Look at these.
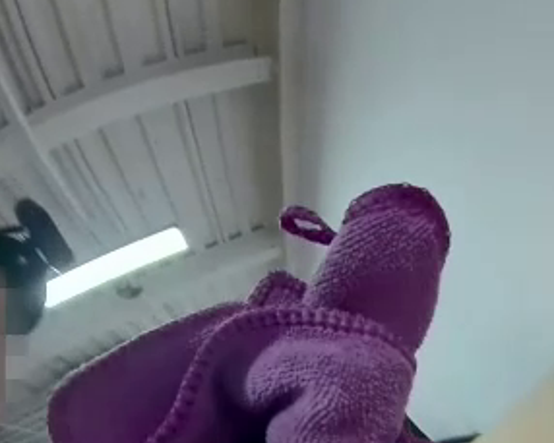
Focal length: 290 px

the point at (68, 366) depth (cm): 291
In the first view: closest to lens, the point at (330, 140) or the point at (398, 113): point at (398, 113)
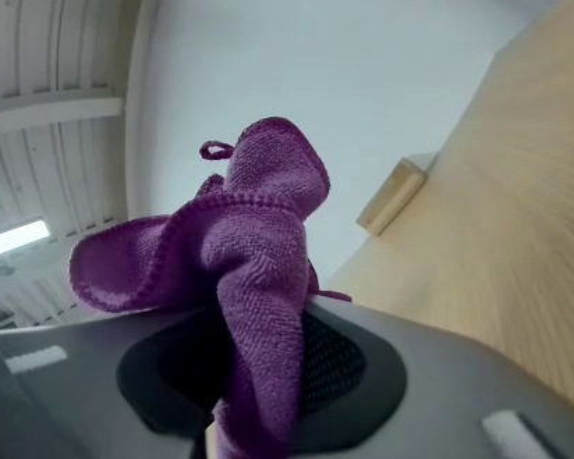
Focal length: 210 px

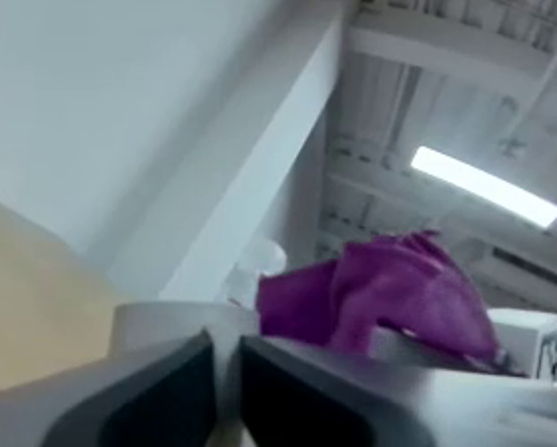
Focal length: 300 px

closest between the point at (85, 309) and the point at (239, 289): point at (85, 309)
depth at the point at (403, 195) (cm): 314
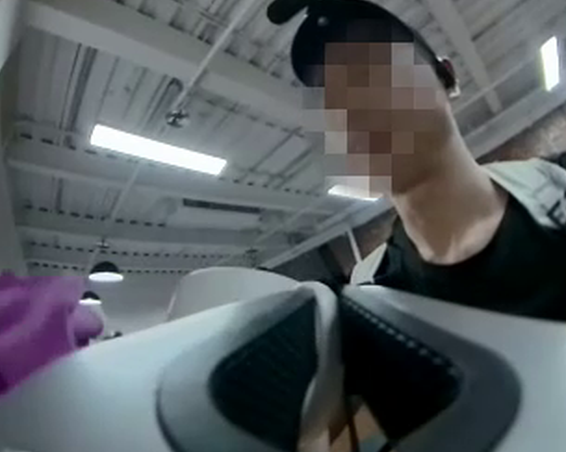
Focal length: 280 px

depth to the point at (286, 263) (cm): 544
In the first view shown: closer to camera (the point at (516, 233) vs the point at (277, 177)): point at (516, 233)
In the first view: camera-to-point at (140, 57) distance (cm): 157
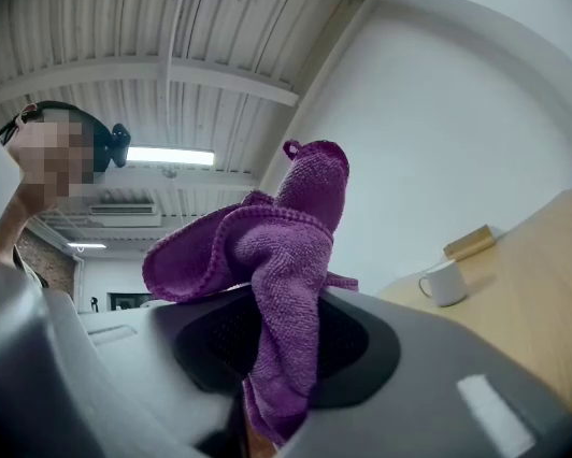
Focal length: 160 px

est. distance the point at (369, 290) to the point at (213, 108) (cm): 234
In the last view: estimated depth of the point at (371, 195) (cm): 98
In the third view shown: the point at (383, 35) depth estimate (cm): 154
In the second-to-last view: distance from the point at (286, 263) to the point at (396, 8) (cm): 458
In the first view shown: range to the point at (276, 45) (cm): 152
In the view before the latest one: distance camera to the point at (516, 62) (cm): 239
